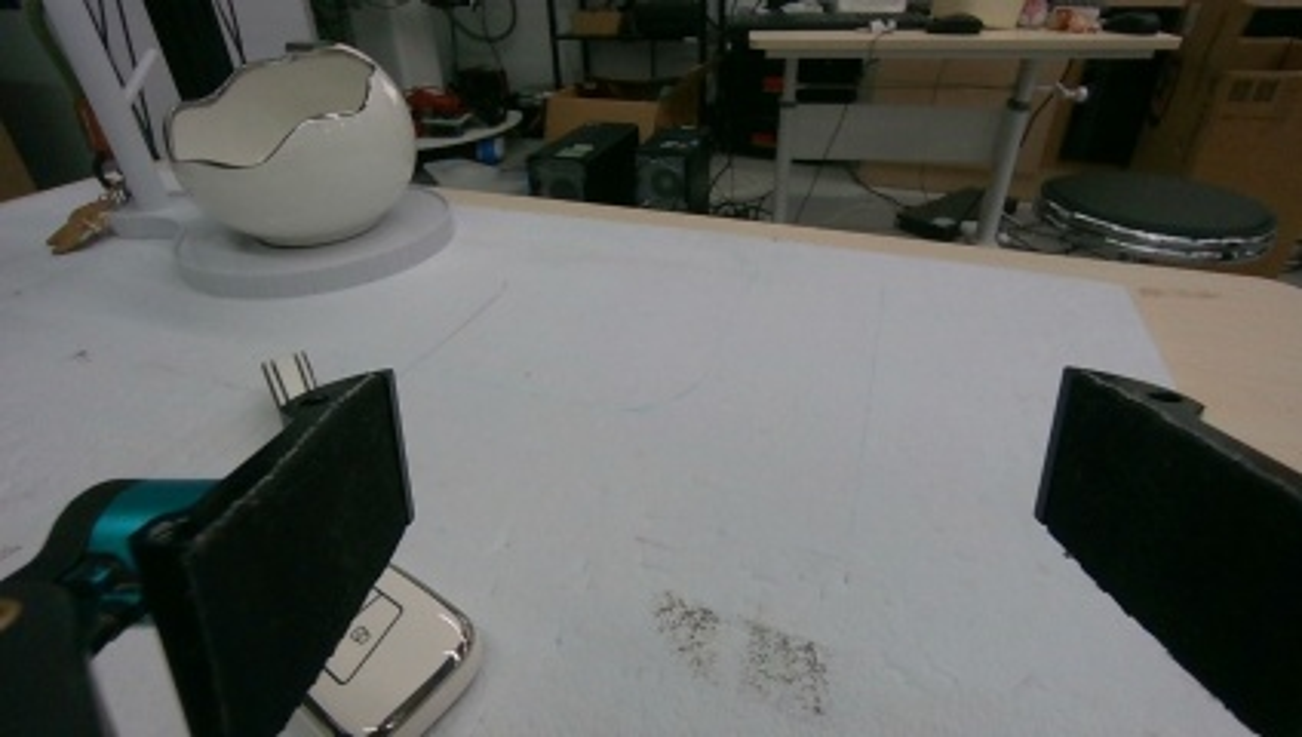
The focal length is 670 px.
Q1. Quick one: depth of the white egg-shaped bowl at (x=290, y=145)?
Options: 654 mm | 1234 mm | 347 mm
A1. 347 mm

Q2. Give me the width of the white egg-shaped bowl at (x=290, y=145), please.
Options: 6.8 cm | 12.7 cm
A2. 12.7 cm

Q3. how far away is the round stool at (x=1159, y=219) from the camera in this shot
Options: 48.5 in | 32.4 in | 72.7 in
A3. 32.4 in

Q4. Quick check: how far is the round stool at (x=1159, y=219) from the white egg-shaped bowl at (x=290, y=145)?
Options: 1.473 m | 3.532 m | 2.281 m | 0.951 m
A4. 0.951 m

